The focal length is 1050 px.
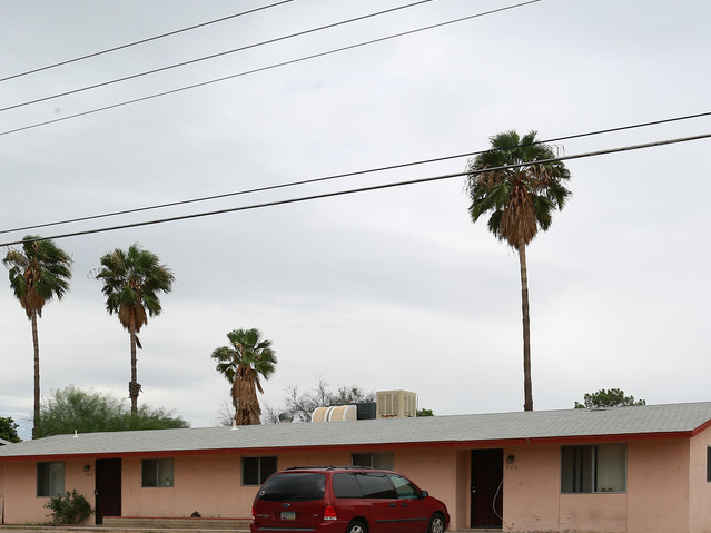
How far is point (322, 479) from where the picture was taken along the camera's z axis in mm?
19283

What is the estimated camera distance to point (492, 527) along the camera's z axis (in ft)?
85.0

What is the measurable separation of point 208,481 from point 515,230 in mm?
14182

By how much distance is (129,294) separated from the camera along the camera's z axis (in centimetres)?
5119

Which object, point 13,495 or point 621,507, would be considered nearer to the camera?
point 621,507

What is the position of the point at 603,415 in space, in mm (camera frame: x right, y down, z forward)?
(6193, 3720, 25747)

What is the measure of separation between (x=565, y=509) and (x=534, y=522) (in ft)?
2.87

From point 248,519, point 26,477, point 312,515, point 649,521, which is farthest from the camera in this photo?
point 26,477

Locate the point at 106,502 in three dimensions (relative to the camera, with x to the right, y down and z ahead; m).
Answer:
(-7.89, 7.49, 33.28)

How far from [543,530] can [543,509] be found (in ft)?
1.62

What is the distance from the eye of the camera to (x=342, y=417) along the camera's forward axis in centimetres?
3465

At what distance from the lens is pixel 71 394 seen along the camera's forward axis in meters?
54.4

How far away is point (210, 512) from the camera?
30544 millimetres

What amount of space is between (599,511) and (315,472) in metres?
7.95

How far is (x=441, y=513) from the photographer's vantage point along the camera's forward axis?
2277 centimetres

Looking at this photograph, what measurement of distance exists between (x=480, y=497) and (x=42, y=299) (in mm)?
30899

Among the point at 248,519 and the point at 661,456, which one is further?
the point at 248,519

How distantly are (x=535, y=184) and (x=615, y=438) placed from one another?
16263 millimetres

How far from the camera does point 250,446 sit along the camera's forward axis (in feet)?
95.6

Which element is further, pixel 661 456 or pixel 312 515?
pixel 661 456

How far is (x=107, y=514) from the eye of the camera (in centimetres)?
3320

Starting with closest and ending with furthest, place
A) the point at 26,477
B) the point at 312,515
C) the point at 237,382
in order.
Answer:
the point at 312,515 < the point at 26,477 < the point at 237,382

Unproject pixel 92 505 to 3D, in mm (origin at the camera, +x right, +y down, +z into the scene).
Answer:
(-8292, 7572, 33201)
